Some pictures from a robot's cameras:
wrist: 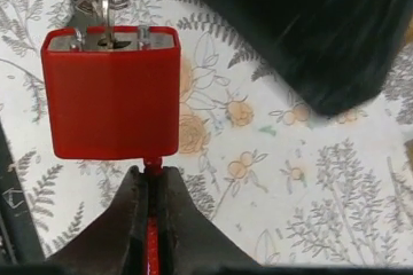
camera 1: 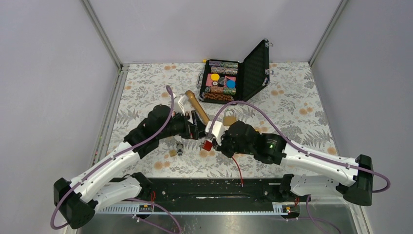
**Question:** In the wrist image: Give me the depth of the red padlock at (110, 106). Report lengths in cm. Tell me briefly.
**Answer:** The camera is 12.1 cm from the red padlock at (110, 106).

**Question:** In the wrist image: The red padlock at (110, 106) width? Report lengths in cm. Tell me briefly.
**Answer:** About 3.2 cm across.

